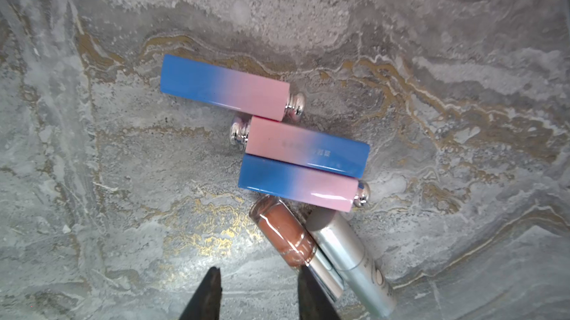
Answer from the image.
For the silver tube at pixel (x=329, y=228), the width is 2.3 centimeters.
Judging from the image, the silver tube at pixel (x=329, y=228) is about 8.2 centimeters long.
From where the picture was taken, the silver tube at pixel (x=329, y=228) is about 13.2 centimeters away.
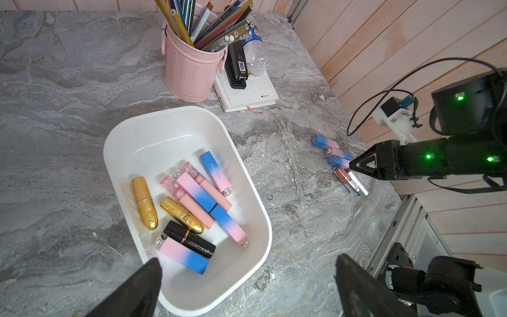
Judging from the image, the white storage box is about 24.4 centimeters long.
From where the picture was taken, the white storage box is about 29.1 centimeters away.
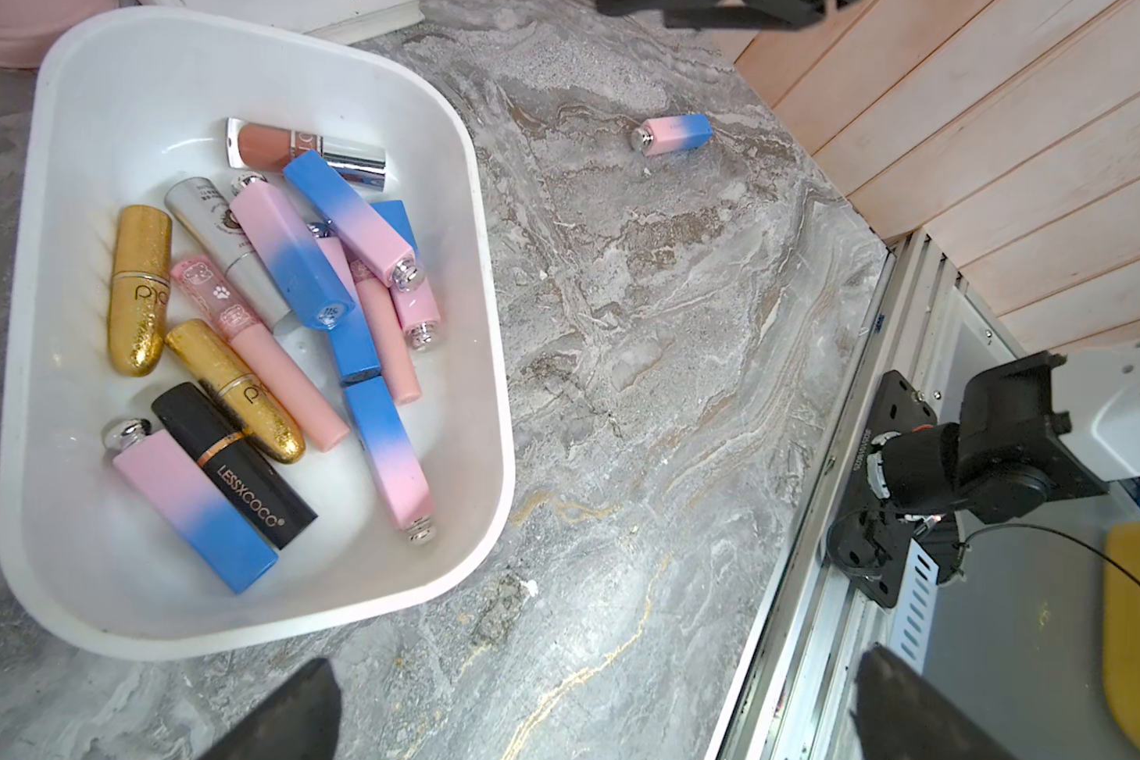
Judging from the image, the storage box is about 24.4 centimeters long.
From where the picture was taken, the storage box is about 22.9 centimeters away.
